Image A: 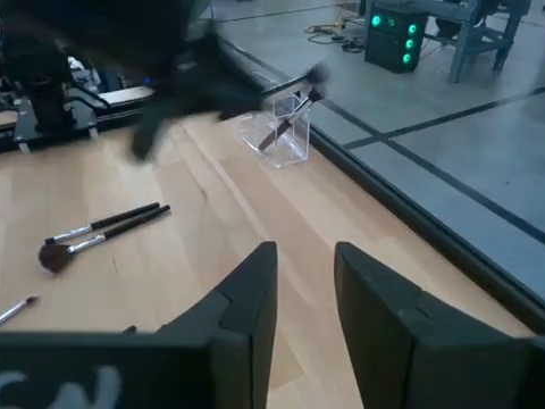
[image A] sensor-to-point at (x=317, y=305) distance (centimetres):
34.6
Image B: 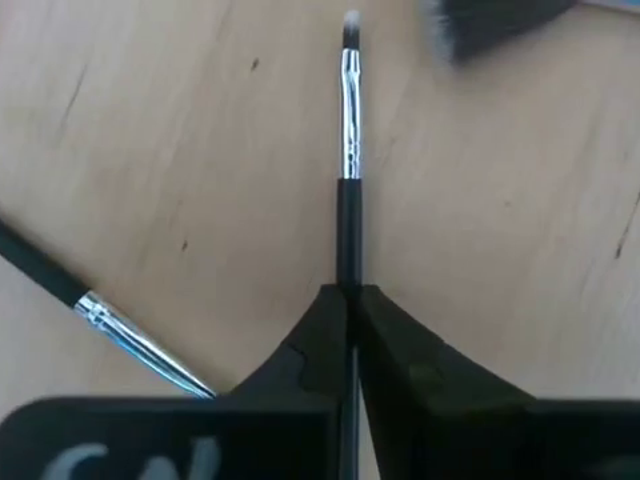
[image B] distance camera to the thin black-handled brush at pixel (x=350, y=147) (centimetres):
10.6
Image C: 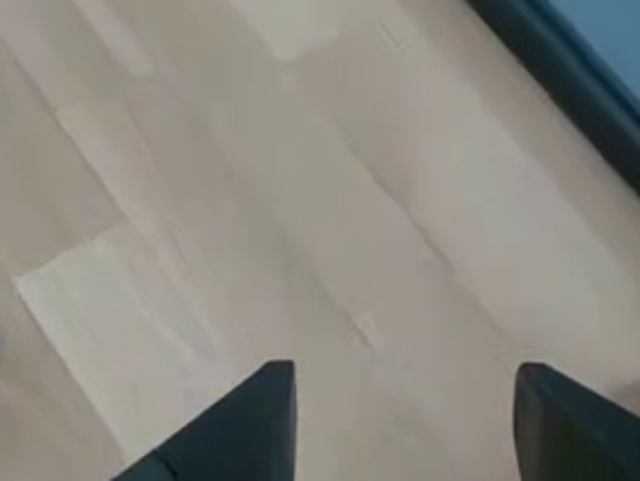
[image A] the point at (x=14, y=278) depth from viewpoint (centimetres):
37.9
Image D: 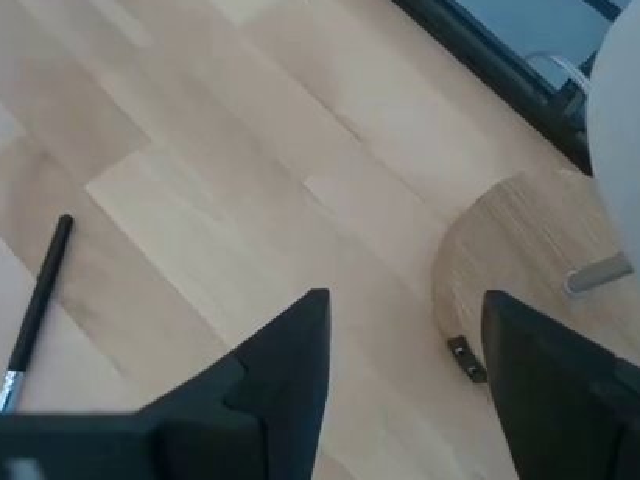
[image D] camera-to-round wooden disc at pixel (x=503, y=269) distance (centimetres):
26.3
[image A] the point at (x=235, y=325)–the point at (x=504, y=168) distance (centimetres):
240.5
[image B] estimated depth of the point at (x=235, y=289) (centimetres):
11.0
